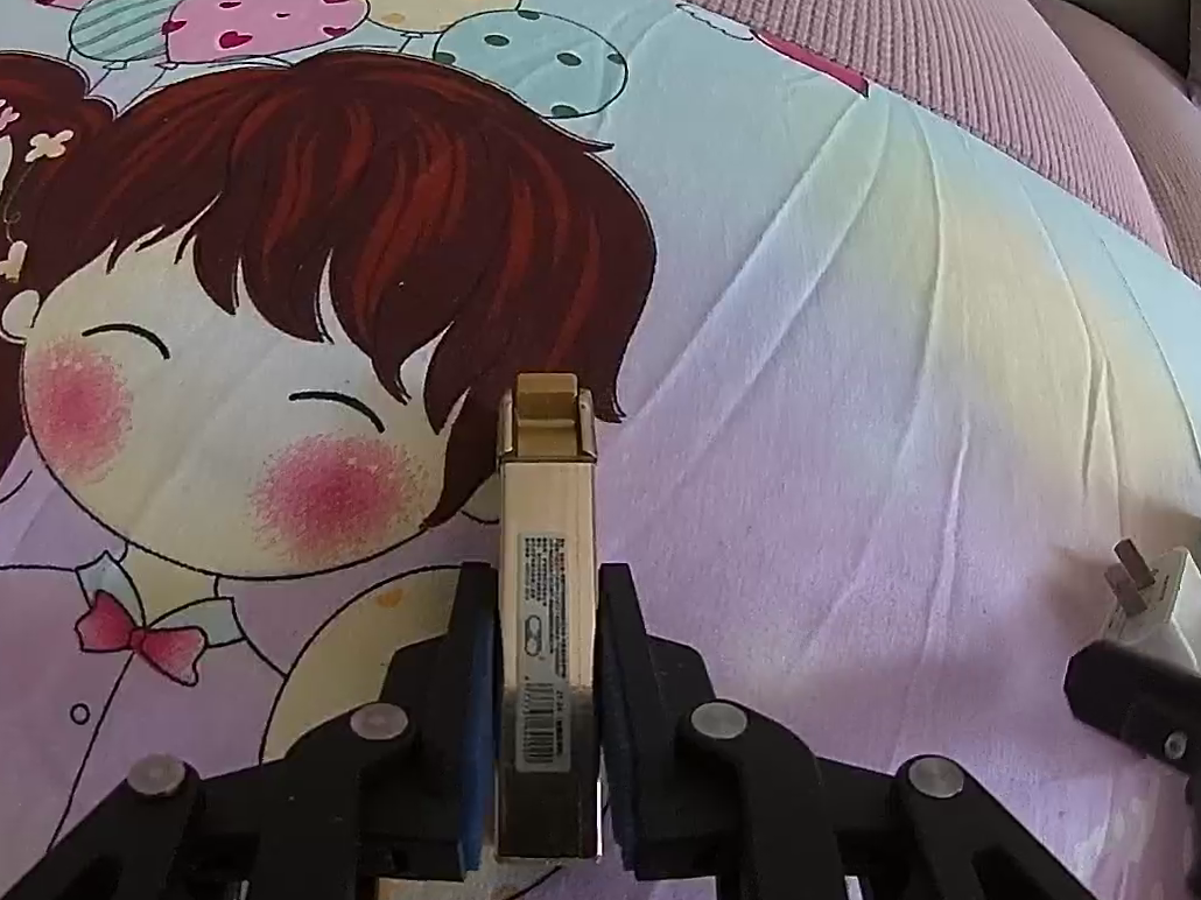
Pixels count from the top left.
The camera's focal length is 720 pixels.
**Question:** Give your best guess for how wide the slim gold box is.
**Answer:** 15 mm.

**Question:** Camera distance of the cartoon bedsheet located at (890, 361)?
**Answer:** 161 mm.

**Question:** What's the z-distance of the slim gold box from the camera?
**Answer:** 105 mm.

